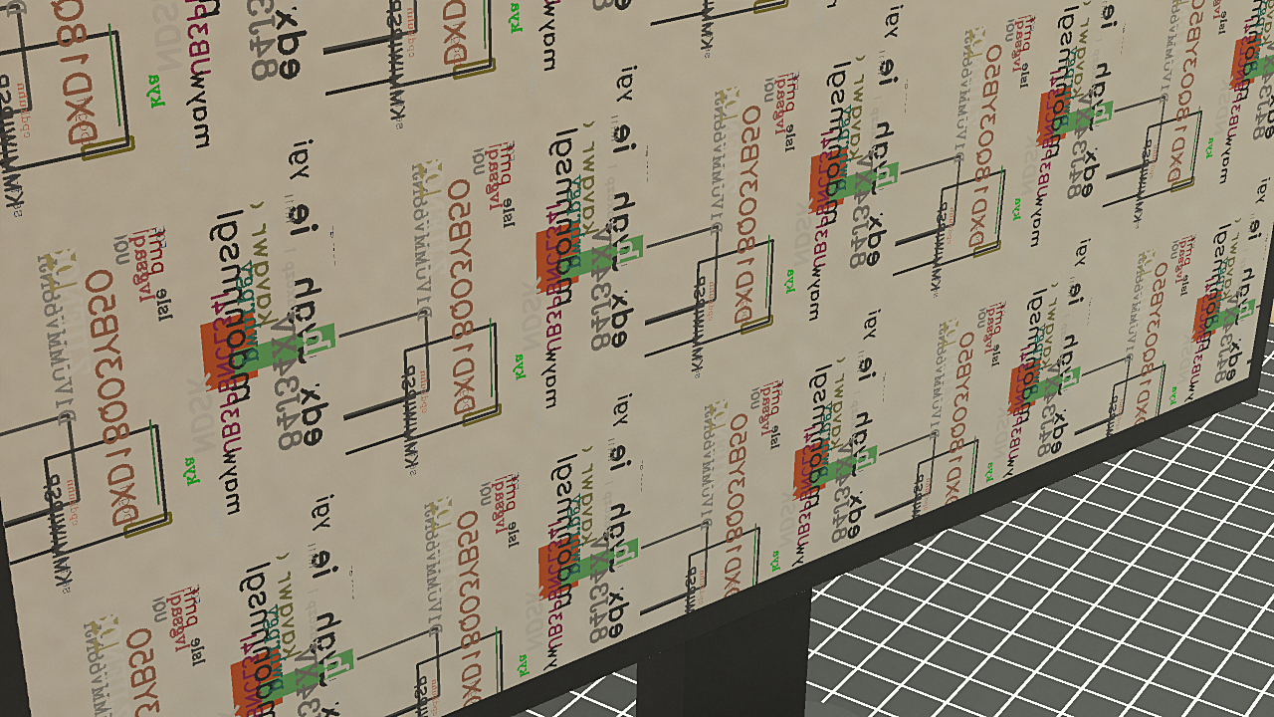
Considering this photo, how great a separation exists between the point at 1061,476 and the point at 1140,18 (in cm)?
16.9

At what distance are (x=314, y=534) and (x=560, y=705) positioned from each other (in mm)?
328

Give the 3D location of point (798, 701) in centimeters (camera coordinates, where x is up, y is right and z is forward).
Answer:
(-11.9, 5.6, 70.9)

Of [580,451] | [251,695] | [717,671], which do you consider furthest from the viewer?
[717,671]

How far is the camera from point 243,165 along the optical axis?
48.3 cm

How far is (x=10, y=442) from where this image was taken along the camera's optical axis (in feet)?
1.549

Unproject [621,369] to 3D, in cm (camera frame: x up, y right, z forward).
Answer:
(-0.3, -0.4, 58.4)

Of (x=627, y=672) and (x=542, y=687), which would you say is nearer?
(x=542, y=687)

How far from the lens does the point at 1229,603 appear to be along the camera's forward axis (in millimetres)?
921

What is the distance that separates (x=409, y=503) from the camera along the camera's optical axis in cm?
55.3

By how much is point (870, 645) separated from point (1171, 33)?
318mm

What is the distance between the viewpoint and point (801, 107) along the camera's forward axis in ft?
1.937

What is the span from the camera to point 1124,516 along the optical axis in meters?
0.989

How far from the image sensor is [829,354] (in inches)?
25.08

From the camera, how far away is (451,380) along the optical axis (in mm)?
547

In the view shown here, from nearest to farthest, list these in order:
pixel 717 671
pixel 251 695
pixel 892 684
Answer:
pixel 251 695
pixel 717 671
pixel 892 684

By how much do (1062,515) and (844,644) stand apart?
161mm

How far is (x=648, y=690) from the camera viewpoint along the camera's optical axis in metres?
0.686

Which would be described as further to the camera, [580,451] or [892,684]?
[892,684]

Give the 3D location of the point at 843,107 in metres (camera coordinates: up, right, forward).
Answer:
(0.074, 0.061, 0.601)

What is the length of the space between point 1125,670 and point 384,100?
1.640 feet

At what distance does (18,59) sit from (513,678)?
24.7 cm
